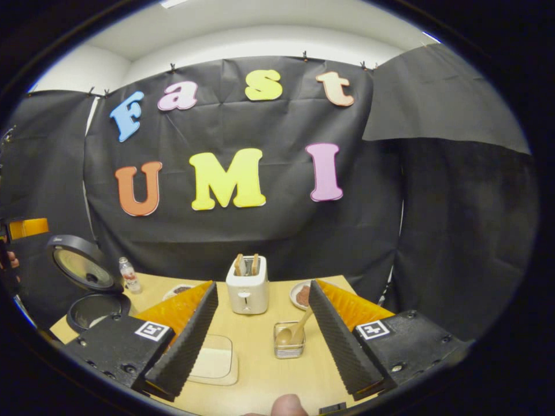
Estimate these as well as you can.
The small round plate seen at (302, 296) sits 0.620 m from the camera.
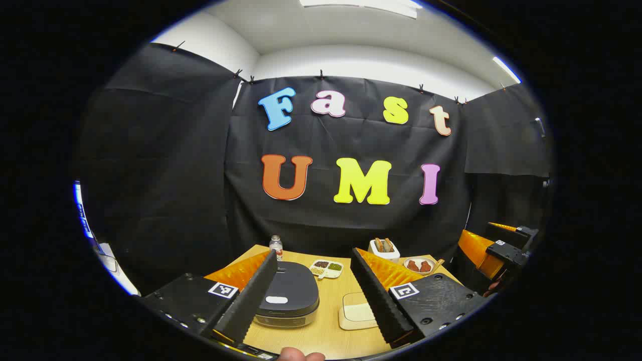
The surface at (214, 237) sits 0.799 m from the camera.
